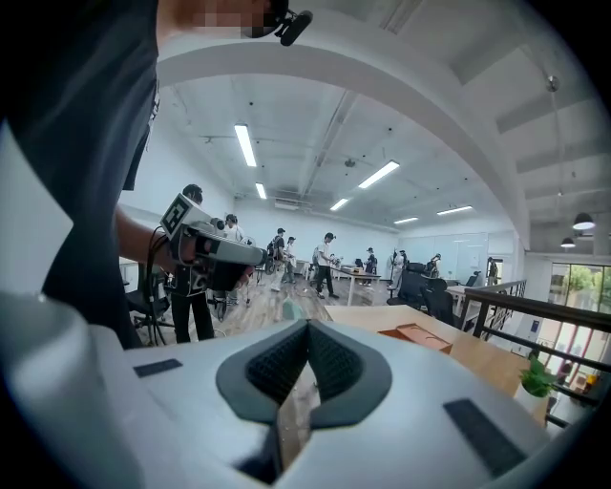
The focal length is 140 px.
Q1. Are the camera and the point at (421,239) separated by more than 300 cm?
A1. yes

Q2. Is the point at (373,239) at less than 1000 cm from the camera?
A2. yes

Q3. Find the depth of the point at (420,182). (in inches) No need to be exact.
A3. about 145 in

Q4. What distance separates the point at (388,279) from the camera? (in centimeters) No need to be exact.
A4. about 585 cm

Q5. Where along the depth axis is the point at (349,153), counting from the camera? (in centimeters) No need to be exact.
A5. about 312 cm

